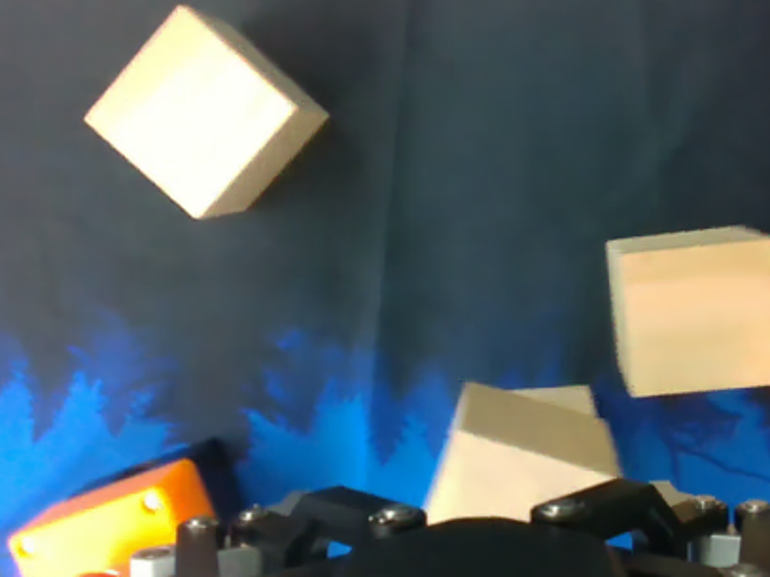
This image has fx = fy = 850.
grip width for the block seen at (205, 116): 0.07 metres
the block seen at (205, 116) depth: 0.34 metres
